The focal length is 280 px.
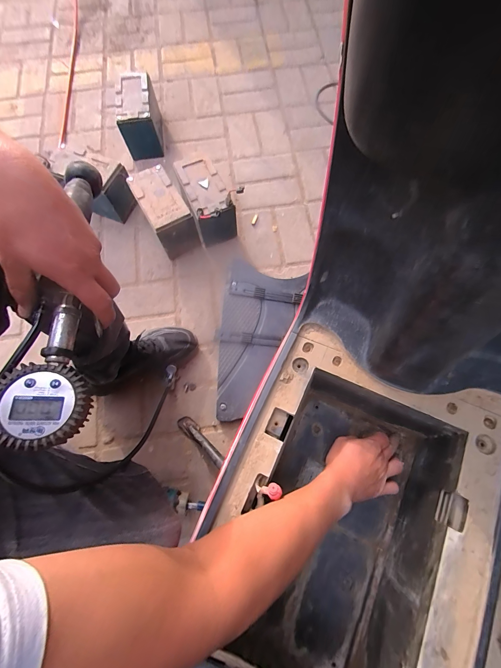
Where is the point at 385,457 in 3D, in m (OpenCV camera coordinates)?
(0.205, 0.188, 0.429)

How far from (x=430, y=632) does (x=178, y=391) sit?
0.553 m

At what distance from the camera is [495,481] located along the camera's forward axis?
34.2 centimetres

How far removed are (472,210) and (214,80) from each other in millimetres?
1168

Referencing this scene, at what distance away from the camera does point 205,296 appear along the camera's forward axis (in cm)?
75.3

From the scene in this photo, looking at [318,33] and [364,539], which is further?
[318,33]

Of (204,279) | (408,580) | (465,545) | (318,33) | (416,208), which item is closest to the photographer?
(416,208)

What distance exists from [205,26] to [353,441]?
5.071 feet

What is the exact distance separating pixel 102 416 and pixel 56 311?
0.469 metres

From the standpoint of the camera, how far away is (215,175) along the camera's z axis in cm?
71.0

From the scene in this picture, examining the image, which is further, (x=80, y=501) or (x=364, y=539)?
(x=364, y=539)

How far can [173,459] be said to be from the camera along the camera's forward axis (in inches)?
25.10

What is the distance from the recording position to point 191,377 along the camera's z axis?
68.6 centimetres

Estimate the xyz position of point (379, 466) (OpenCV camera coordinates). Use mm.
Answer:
(189, 194, 414)

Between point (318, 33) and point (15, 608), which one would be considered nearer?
point (15, 608)

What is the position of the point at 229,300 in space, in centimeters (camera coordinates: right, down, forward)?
(-5.5, -8.8, 74.3)

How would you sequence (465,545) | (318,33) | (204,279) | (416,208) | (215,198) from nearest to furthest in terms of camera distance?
1. (416,208)
2. (465,545)
3. (215,198)
4. (204,279)
5. (318,33)

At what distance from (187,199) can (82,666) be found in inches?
29.51

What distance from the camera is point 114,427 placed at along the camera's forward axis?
0.662 metres

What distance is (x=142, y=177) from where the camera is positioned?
707mm

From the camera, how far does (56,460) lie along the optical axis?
38.0 centimetres

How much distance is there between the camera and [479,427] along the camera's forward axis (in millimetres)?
364

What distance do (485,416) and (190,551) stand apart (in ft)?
1.277
